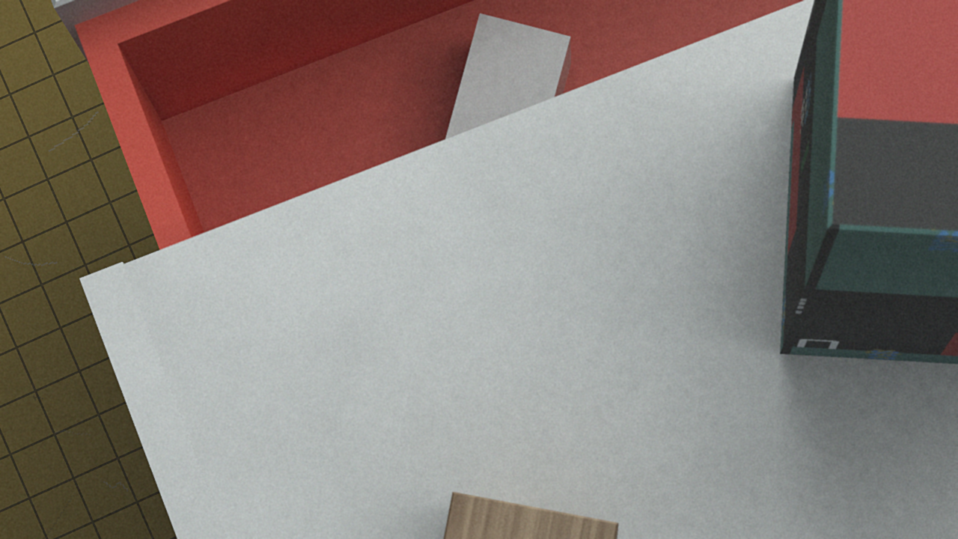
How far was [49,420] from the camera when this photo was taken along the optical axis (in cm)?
141.6

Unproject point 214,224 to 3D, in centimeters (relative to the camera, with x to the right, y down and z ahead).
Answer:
(-6.9, -1.2, 100.2)

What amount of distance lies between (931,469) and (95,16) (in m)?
0.227

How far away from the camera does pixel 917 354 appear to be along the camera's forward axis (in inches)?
33.30

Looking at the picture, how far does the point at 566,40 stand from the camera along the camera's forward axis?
38.29 inches

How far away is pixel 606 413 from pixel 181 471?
0.317 feet

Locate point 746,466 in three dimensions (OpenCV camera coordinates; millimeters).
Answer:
(60, 44, 856)

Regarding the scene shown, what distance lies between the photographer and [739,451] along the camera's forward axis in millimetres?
857

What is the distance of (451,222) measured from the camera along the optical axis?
86.7 centimetres

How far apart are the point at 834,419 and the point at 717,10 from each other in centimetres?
18.2

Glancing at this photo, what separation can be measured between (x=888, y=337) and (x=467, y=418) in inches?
3.95

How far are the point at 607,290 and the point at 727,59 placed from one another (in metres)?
0.060

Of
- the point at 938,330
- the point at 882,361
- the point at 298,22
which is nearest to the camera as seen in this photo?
the point at 938,330

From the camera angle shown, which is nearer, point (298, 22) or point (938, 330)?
point (938, 330)

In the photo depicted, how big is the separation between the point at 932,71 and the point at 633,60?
12.45 inches

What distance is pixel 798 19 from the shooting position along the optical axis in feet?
2.859

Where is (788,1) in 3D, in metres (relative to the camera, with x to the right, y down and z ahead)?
(0.082, -0.071, 1.006)

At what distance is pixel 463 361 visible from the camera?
86.2cm

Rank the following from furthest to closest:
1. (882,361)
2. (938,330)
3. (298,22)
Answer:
(298,22), (882,361), (938,330)

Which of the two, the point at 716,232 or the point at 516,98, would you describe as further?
the point at 516,98

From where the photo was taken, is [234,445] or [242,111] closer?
[234,445]

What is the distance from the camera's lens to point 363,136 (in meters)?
1.004

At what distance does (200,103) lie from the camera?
1004 mm
